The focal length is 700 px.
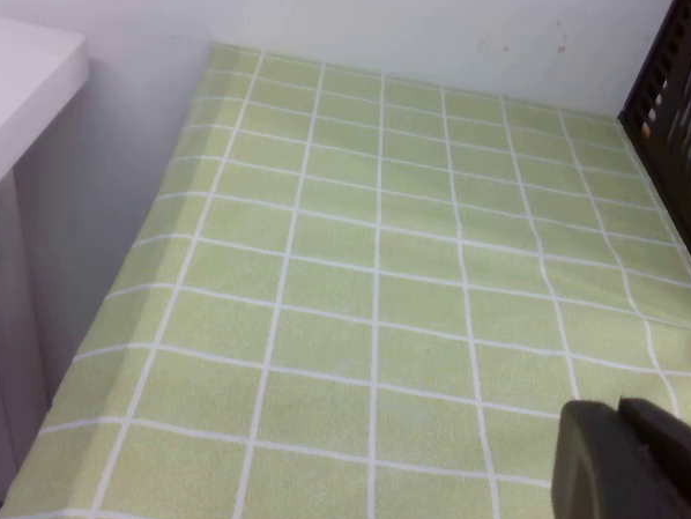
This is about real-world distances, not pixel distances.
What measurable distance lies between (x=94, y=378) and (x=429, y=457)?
0.465ft

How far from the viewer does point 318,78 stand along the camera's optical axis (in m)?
0.557

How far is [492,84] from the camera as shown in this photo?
1.931 feet

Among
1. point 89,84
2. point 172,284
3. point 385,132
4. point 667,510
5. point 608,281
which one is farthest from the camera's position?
point 89,84

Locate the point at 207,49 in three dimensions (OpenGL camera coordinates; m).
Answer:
(-0.112, 0.170, -0.576)

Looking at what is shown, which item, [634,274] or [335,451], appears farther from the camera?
[634,274]

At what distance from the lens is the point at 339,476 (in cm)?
27.1

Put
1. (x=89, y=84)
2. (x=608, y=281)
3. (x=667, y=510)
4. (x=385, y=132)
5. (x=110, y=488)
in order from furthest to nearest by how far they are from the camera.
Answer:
(x=89, y=84) → (x=385, y=132) → (x=608, y=281) → (x=110, y=488) → (x=667, y=510)

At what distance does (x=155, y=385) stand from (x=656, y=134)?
42.2 centimetres

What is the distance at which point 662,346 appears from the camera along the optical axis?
1.216 feet

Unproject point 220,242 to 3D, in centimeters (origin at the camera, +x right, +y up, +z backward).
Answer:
(-6.6, 0.9, -37.2)

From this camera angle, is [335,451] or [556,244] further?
[556,244]

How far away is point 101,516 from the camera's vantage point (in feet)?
0.791

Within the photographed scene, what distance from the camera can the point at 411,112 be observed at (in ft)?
1.767

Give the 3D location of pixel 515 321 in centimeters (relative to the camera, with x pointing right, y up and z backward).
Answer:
(8.8, -3.2, -36.4)

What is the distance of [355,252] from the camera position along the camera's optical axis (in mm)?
386

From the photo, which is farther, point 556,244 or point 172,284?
point 556,244

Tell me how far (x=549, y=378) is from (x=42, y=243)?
0.549 meters

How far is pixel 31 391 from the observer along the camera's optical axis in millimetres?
717

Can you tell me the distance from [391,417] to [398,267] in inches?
4.15

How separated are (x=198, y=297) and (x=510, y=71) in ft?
1.193

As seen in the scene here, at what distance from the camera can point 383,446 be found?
0.286 metres

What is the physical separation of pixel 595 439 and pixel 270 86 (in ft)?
1.542
